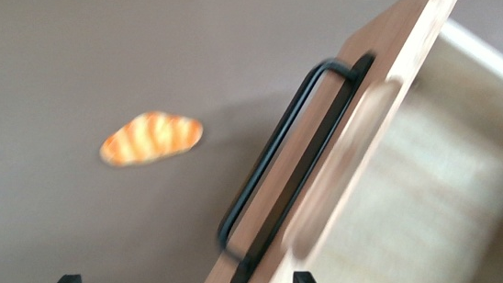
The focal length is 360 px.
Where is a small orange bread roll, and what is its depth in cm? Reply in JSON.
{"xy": [151, 139], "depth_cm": 47.7}
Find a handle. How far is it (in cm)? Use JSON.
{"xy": [273, 144], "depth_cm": 25.6}
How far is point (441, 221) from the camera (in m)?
0.33
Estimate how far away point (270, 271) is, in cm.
21.7
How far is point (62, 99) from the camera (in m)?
0.49
